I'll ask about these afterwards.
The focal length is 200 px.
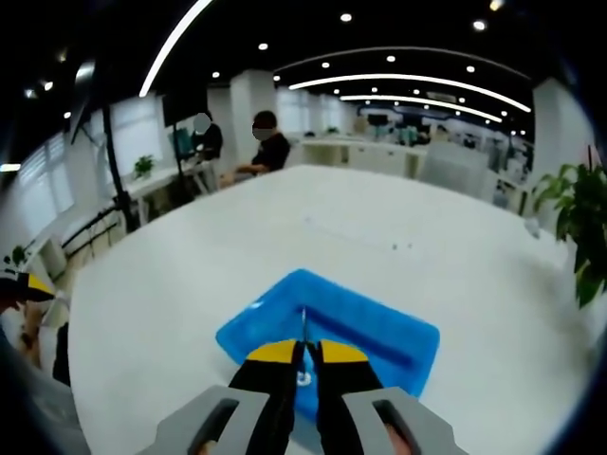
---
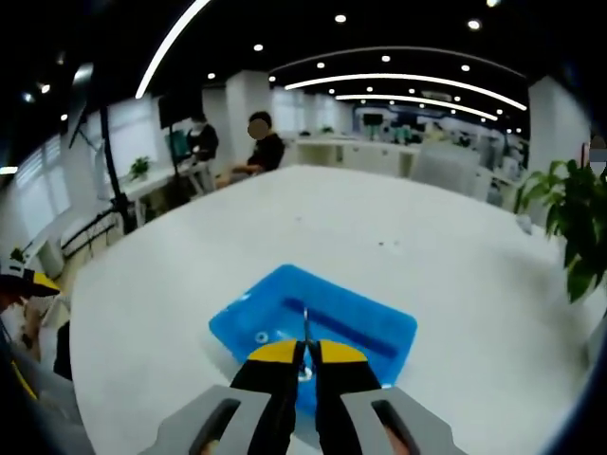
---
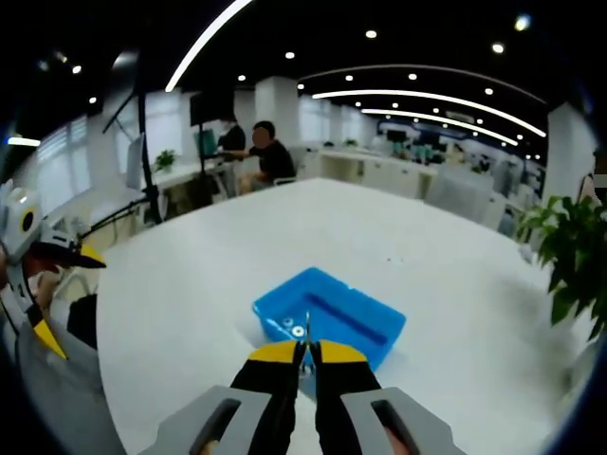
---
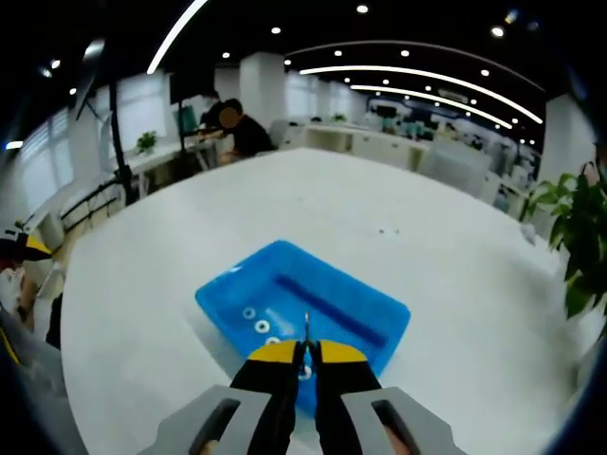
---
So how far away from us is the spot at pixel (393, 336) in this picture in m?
approx. 0.14 m
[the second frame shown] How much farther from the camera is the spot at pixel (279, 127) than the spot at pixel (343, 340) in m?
approx. 4.09 m
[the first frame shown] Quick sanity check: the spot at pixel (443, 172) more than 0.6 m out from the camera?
yes
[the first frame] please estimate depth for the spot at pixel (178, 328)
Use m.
approx. 0.21 m
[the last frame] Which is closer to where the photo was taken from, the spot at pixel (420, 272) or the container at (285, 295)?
the container at (285, 295)
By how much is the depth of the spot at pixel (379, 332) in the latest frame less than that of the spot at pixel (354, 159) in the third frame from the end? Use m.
2.14 m
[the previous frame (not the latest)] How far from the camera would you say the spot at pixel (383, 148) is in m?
approx. 4.21 m
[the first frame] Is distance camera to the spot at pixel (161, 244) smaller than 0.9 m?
yes
